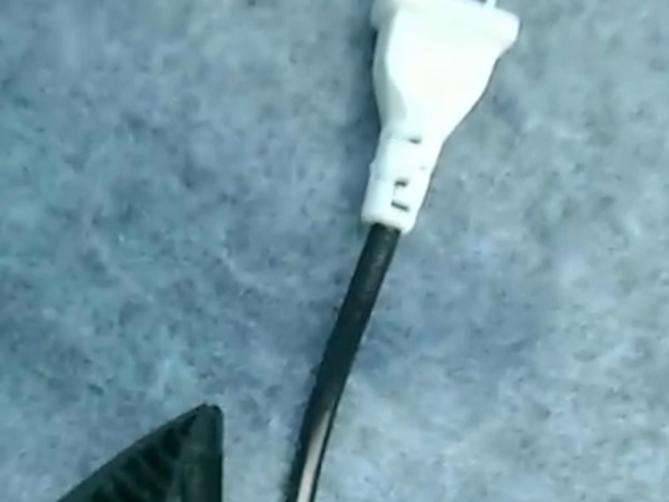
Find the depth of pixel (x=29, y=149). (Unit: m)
0.124
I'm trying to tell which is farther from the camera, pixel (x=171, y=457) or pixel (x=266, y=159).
pixel (x=266, y=159)
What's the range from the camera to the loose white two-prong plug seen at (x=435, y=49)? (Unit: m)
0.126
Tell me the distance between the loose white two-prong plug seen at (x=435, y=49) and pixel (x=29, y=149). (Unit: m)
0.069
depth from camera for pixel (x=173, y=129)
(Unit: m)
0.128
